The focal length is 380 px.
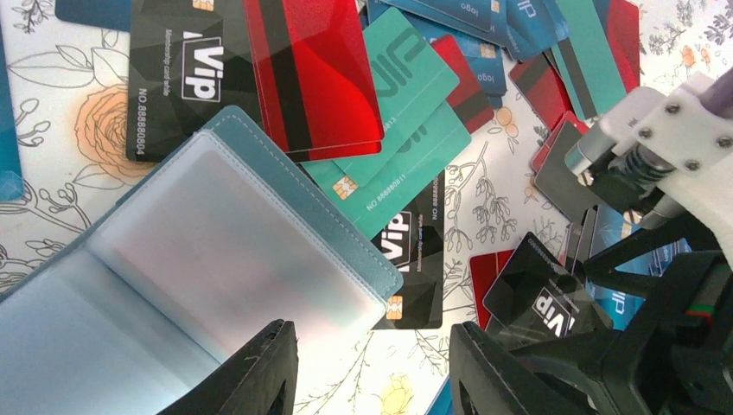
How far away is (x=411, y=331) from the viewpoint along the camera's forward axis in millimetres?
184

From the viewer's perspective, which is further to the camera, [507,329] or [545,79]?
[545,79]

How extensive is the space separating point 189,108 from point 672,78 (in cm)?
35.9

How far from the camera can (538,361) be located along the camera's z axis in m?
0.156

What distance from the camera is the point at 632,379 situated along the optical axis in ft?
0.373

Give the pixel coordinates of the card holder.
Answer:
[207,259]

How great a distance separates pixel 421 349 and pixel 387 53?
0.492 feet

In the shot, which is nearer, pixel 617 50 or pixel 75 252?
pixel 75 252

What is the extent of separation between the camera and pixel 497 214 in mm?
213

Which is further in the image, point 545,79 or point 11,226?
point 545,79

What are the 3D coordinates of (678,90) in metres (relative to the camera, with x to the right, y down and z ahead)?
(0.106, -0.039, 0.126)

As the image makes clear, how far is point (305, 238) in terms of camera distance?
0.139 metres

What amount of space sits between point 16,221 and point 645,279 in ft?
0.941

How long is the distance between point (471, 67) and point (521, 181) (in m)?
0.073

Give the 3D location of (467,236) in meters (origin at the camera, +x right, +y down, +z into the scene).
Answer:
(0.054, 0.016, 0.204)

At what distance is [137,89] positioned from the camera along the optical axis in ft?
0.485

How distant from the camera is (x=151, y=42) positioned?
0.499 ft

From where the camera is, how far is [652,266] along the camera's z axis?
9.79 inches
